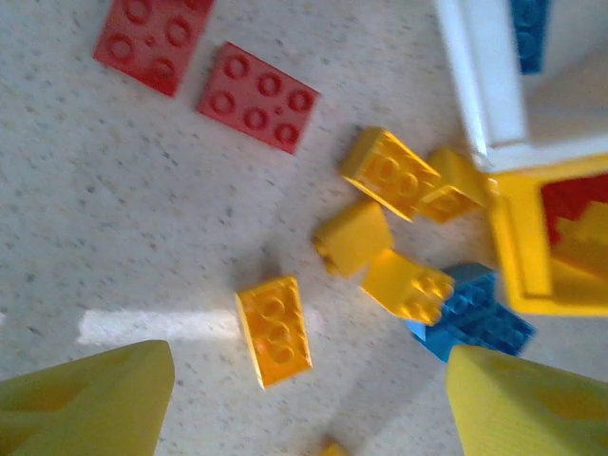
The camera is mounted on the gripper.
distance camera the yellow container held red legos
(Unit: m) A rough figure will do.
0.26 m.
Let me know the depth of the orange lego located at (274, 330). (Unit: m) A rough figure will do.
0.20 m.
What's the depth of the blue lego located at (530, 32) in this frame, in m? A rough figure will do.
0.20 m.
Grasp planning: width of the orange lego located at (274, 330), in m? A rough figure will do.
0.03 m.
